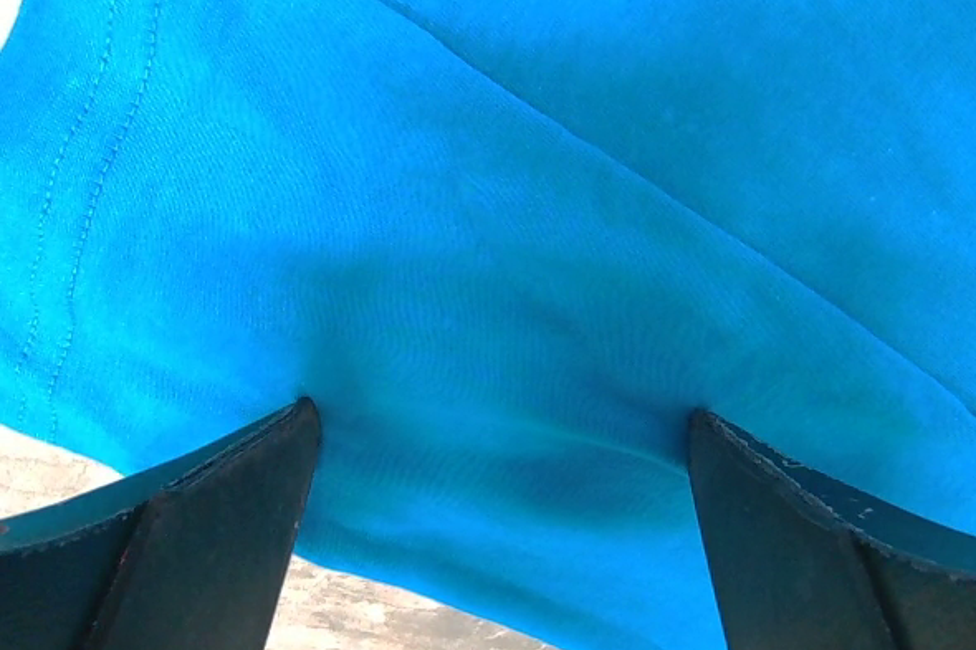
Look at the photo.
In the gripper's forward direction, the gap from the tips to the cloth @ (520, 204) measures 0.7 inches.
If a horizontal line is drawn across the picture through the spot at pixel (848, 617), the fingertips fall above it.
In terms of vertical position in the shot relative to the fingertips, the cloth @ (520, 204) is further up.
